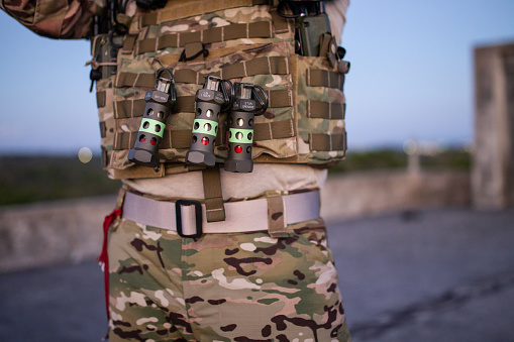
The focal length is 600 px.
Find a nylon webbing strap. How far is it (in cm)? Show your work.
Location: (232, 211)
Endpoints: (123, 215), (317, 211)
Size in the image = sqrt((317 - 123)^2 + (215 - 211)^2) = 194 px
Real size ≈ 30.8 cm
Depth = focal length * real size / size in the image = 600 * 30.8 / 194 = 95.3 cm
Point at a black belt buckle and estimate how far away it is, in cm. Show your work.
Location: (196, 216)
Endpoints: (184, 200), (194, 238)
Size in the image = sqrt((194 - 184)^2 + (238 - 200)^2) = 39 px
Real size ≈ 6.1 cm
Depth = focal length * real size / size in the image = 600 * 6.1 / 39 = 93.8 cm
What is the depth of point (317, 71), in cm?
95.7
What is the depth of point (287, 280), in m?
0.922
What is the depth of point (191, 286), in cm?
92.9
